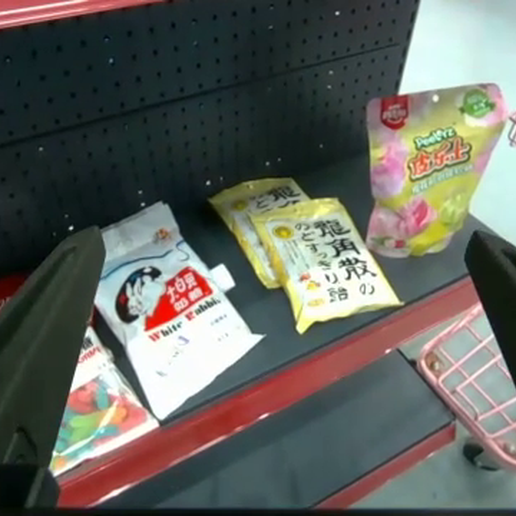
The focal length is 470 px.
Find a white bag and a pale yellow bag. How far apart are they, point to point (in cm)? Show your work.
White bag: at (172, 317), depth ≈ 49.3 cm
Pale yellow bag: at (321, 260), depth ≈ 56.8 cm
Gap in the image plane ≈ 17.8 cm
Depth gap = 56.8 - 49.3 = 7.5 cm
Total distance = √(gap in the image plane² + depth gap²) = √(17.8² + 7.5²) = 19.3 cm
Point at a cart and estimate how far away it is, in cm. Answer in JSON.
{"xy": [472, 384], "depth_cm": 99.9}
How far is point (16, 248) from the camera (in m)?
0.57
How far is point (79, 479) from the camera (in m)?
0.42
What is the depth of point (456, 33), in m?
2.07
